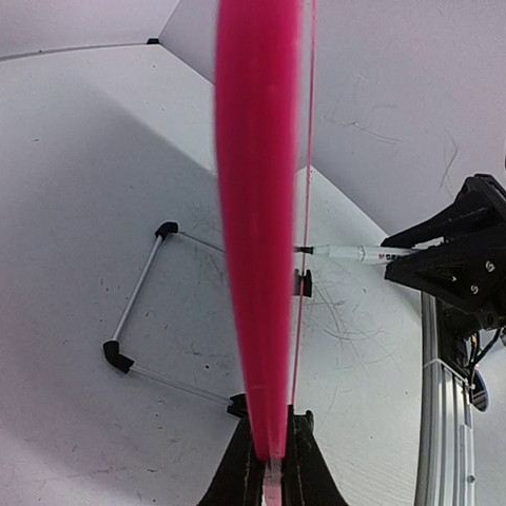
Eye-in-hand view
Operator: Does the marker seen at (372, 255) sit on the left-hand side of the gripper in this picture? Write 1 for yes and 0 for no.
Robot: 0
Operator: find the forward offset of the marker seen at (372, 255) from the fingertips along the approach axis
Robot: 0.108 meters or so.
